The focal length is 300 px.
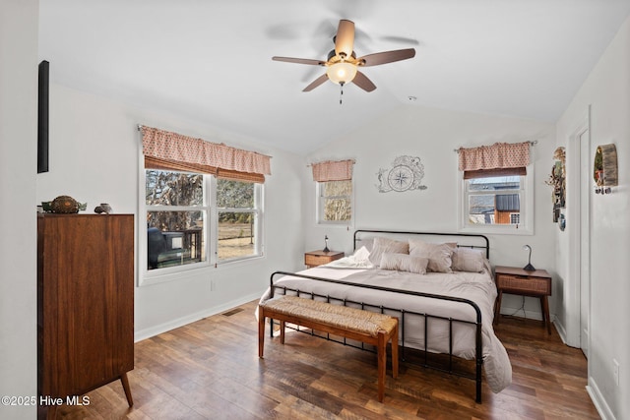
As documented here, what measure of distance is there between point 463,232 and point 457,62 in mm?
2277

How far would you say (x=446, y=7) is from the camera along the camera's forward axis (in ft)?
6.59

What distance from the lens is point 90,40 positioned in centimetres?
219

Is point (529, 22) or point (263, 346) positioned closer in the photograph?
point (529, 22)

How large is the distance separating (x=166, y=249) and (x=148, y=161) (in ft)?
3.39

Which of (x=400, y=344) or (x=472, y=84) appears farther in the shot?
(x=472, y=84)

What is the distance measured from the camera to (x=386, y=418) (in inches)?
76.8

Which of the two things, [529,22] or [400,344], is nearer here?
[529,22]

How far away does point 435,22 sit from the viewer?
220 centimetres

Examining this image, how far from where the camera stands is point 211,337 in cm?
319

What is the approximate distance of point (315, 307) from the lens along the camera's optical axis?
2.65 metres

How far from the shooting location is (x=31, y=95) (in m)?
1.20

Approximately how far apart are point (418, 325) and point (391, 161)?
288cm

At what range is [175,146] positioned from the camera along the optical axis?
3391 millimetres

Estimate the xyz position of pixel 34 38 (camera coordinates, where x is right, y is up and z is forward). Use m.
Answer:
(-1.14, 0.70, 1.21)

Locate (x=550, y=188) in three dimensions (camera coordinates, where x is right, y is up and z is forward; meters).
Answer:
(2.85, 0.26, 3.62)

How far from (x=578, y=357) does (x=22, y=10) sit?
14.6ft

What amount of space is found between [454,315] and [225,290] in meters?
2.99

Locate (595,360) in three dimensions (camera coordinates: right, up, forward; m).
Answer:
(2.02, -1.09, 2.16)

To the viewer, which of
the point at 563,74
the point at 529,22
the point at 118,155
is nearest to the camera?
the point at 529,22

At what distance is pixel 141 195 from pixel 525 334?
14.5ft

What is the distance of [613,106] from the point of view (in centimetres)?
188

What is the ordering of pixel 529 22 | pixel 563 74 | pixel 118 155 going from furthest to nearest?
pixel 118 155
pixel 563 74
pixel 529 22
